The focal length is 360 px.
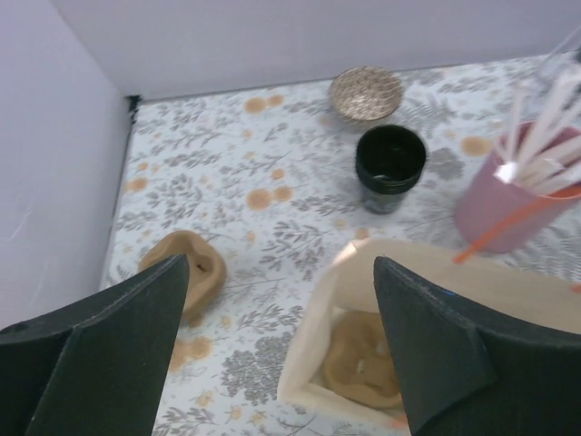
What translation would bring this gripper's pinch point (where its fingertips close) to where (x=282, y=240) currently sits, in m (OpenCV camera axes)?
(0.000, 0.011, 0.397)

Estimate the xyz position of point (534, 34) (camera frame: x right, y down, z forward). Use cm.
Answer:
(44.0, -32.9, 61.8)

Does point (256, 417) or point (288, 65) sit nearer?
point (256, 417)

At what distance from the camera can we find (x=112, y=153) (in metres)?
0.672

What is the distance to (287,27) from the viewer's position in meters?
0.603

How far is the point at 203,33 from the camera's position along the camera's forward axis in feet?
2.000

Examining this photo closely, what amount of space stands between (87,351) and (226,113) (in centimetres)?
64.5

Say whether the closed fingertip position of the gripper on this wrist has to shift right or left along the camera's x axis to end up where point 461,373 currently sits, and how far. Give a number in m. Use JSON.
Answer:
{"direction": "right", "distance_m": 0.040}

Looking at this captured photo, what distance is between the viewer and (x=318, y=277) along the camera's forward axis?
51.5 cm

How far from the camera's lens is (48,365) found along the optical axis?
6.2 cm

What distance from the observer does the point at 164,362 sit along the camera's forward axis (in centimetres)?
12.2

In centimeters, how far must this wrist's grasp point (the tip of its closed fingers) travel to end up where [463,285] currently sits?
17.9

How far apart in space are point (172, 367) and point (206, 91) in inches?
20.56

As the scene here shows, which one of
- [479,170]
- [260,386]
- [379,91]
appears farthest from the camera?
[379,91]

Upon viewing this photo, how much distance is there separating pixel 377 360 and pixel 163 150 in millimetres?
504

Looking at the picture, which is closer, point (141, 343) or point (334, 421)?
point (141, 343)

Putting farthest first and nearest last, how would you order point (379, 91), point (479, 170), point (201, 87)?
point (201, 87) → point (379, 91) → point (479, 170)

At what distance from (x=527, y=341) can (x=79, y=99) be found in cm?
69.8

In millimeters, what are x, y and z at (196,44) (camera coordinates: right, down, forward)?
(-155, -315, 629)

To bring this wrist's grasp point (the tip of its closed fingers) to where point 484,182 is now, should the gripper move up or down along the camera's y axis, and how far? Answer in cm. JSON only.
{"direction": "up", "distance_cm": 6.4}

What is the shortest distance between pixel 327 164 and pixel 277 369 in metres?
0.325

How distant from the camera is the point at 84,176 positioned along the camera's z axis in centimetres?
58.9

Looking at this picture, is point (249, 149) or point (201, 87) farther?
point (201, 87)

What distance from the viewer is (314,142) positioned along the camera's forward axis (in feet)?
2.021

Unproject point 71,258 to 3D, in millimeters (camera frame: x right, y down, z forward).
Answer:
(-324, 57, 539)

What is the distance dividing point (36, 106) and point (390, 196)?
1.674 ft

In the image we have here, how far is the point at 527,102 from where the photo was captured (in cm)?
59.1
